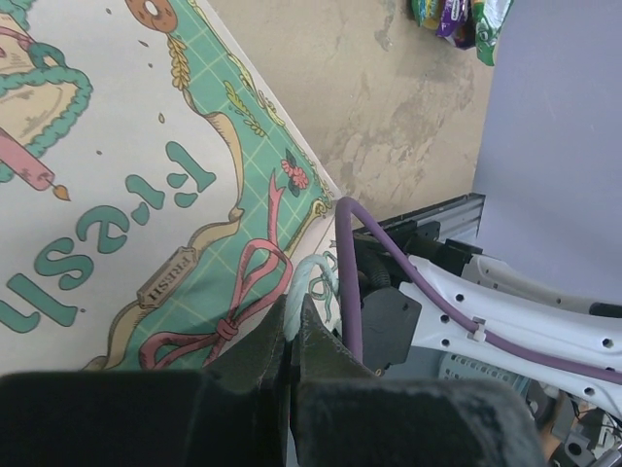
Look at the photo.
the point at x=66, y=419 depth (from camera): 3.1 cm
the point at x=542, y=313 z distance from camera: 25.4 cm
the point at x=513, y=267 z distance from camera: 81.3 cm
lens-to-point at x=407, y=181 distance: 60.0 cm
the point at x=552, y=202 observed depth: 73.0 cm
